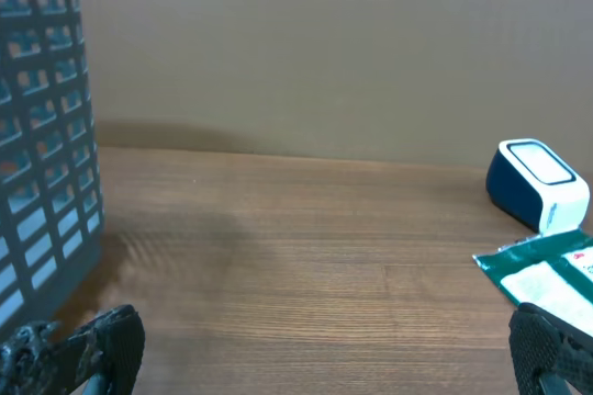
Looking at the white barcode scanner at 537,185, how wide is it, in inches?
Probably around 5.5 in.

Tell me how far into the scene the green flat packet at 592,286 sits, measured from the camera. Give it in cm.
Somewhere near 33.5 cm.

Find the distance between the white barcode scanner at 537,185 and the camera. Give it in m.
Its depth is about 0.444 m.

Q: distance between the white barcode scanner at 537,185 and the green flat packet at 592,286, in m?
It's about 0.149 m.

